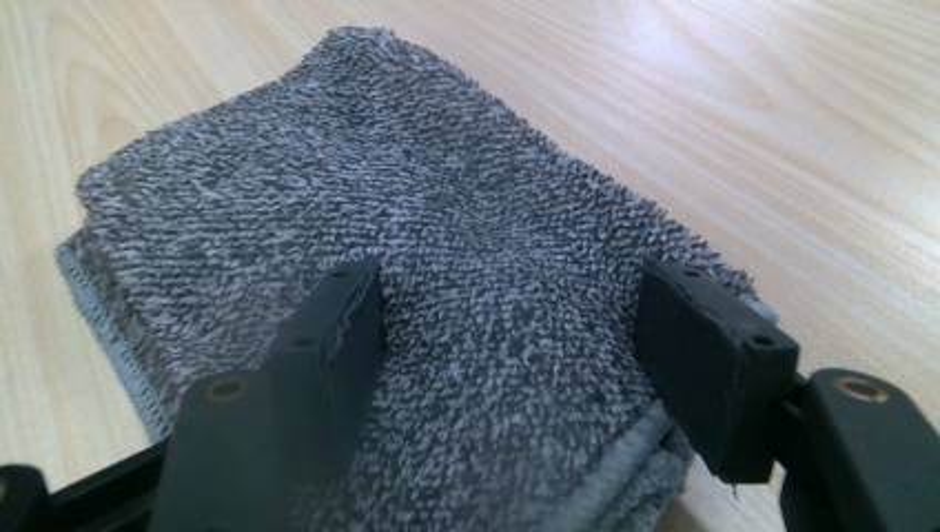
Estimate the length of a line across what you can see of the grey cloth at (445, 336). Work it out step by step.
True span ≈ 13.5 cm
Edges: (127, 147), (682, 476)
Span in pixels = sqrt((682 - 127)^2 + (476 - 147)^2) = 645 px
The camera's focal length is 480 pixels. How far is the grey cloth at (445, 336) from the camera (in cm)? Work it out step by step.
Distance = focal length * true span / span in pixels = 480 * 13.5 / 645 = 10.0 cm
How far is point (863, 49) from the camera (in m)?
0.161
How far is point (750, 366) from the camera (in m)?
0.062
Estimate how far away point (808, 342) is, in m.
0.111
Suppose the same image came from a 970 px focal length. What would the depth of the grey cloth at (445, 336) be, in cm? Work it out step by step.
Distance = focal length * true span / span in pixels = 970 * 13.5 / 645 = 20.3 cm
